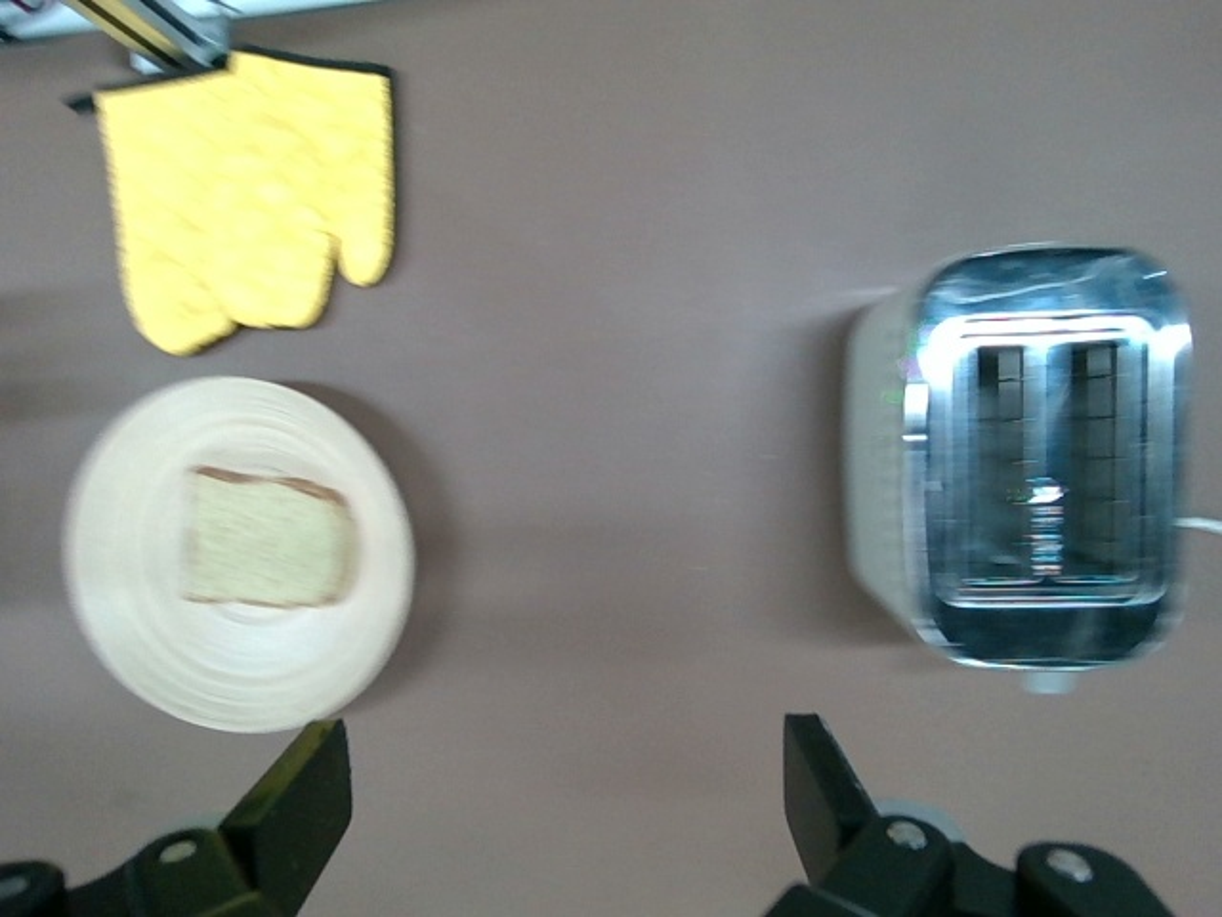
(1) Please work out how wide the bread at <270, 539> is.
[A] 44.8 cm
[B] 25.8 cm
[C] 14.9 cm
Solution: [C]
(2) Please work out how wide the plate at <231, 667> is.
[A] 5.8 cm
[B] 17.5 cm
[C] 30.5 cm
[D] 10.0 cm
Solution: [C]
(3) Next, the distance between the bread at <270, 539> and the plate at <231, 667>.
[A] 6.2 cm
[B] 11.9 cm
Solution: [B]
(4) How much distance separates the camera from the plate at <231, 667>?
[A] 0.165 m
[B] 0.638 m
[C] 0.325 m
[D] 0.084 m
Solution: [B]
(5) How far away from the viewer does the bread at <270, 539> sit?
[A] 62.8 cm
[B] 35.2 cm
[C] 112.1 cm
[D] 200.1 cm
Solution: [A]
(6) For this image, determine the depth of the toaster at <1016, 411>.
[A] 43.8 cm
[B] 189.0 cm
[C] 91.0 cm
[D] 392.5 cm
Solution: [A]
